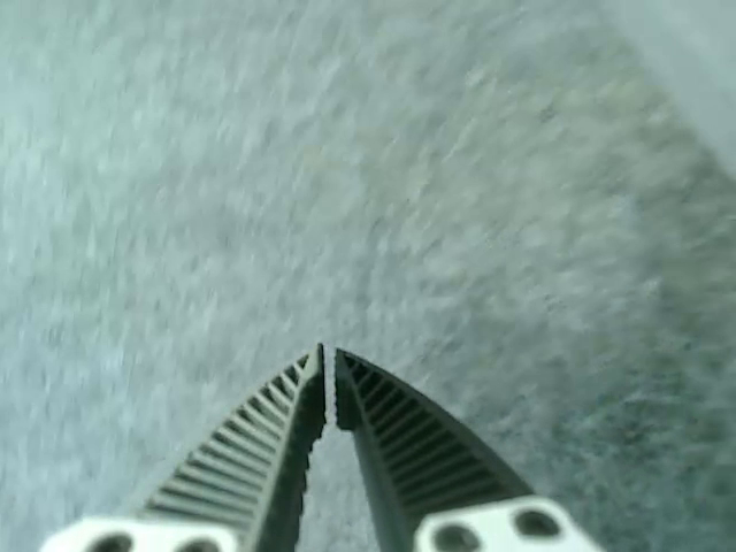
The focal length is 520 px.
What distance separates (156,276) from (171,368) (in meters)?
0.042

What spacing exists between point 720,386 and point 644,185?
6.6 centimetres

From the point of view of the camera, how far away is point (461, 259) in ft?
0.598

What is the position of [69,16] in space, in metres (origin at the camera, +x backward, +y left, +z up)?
(-0.305, 0.174, 0.153)

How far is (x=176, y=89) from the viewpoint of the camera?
25.6 centimetres

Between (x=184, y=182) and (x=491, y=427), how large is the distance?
167mm

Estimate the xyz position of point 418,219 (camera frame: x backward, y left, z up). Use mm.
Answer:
(-192, -19, 21)

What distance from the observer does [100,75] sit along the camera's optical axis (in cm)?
27.8

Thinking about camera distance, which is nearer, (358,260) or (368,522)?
(368,522)

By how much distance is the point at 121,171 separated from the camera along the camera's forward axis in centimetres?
25.0

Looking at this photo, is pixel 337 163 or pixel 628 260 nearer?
pixel 628 260

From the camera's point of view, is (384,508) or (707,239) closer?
(384,508)

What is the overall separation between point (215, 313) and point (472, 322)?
10.2 cm

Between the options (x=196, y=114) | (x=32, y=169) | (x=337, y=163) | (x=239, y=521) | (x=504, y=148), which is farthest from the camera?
(x=32, y=169)

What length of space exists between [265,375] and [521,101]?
13.9 centimetres

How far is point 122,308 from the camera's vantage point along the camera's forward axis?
22.4 centimetres

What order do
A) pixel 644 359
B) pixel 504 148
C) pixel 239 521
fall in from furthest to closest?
pixel 504 148 > pixel 644 359 > pixel 239 521

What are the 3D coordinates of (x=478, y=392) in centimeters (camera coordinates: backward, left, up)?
(-16.7, -3.6, -3.7)

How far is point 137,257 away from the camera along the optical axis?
0.230 m

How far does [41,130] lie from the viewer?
280 millimetres

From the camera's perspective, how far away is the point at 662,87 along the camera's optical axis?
0.179 meters

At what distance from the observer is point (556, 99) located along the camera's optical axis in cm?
19.0

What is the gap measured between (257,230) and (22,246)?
0.433 feet
